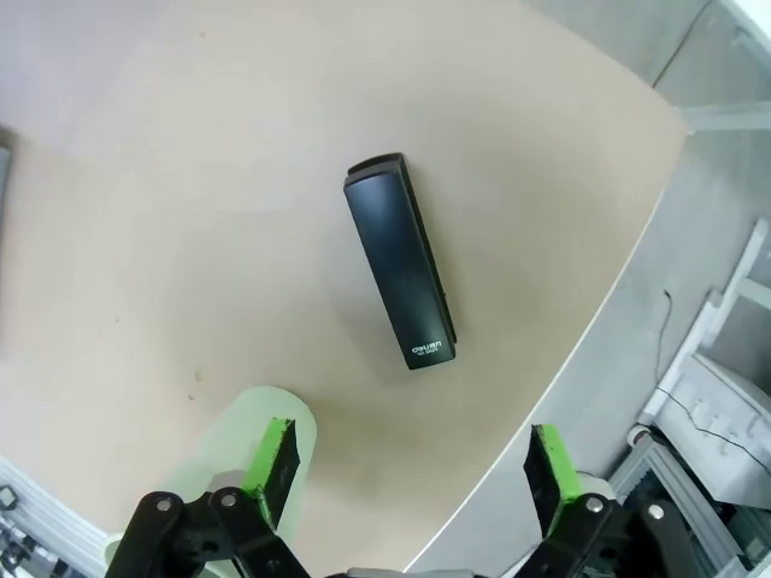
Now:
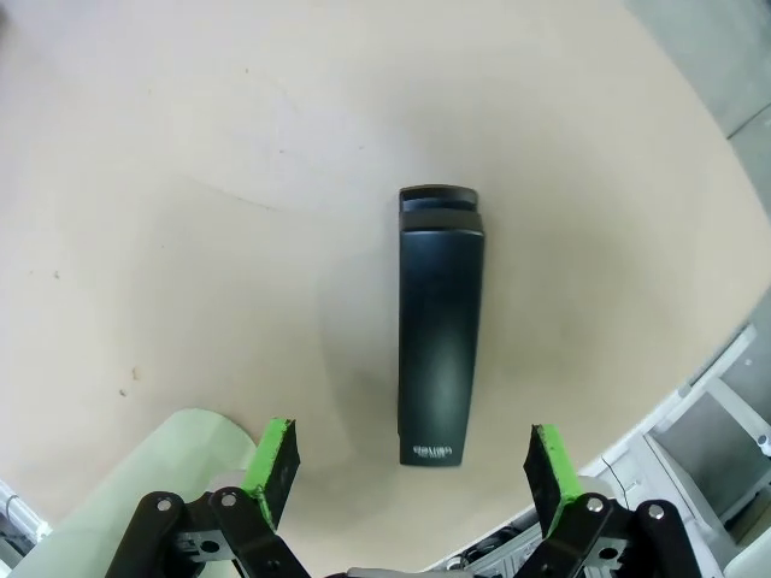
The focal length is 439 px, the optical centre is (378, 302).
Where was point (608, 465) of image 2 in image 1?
[667, 393]
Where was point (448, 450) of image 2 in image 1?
[438, 343]
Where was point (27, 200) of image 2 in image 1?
[78, 272]
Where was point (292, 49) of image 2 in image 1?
[246, 100]
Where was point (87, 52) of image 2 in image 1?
[97, 145]
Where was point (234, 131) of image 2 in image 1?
[224, 169]
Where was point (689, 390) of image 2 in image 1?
[722, 299]
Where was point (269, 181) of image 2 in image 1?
[258, 195]
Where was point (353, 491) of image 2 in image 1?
[393, 425]
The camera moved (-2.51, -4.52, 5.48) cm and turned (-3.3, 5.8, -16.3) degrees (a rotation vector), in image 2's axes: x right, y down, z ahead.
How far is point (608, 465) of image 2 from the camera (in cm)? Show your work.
Match in image 1: (667, 393)
Lens distortion: too large to triangulate
Estimated depth ≈ 86.4 cm
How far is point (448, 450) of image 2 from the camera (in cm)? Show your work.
Match in image 1: (438, 343)
Lens distortion: small
With the camera's turn undone = (438, 343) rotated by (3.3, -5.8, 16.3) degrees = (383, 326)
Disparity in y = 326 − 450 = -124 px
Pixels from centre = 326 − 302 = 24 px
Depth = (focal length × move down − pixels from centre × move ahead) / disparity = (439 × (-4.52) − 24 × 5.48) / (-124) = (-1984.28 − 131.52) / (-124) = -2115.8 / (-124) = 17.1 cm
